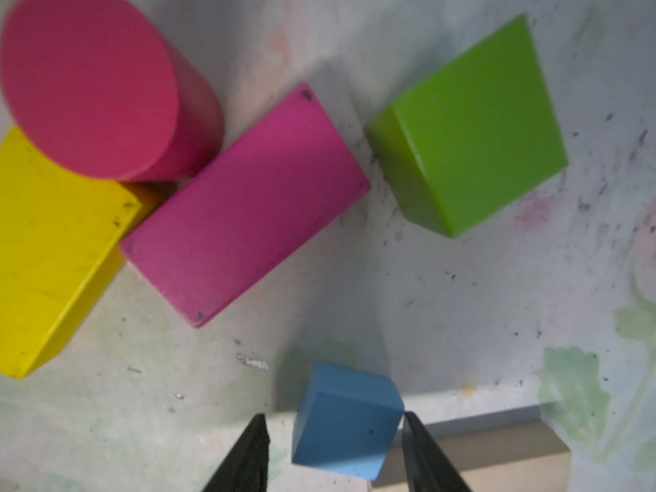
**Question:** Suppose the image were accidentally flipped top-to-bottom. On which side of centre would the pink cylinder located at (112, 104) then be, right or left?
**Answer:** Left.

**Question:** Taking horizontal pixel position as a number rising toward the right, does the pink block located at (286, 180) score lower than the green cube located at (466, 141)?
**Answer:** Yes.

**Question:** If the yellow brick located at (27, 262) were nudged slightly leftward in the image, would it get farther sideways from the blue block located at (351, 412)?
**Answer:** Yes.

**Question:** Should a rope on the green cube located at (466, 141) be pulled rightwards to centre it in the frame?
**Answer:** No.

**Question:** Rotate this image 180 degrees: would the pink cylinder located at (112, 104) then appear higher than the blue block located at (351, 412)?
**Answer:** No.

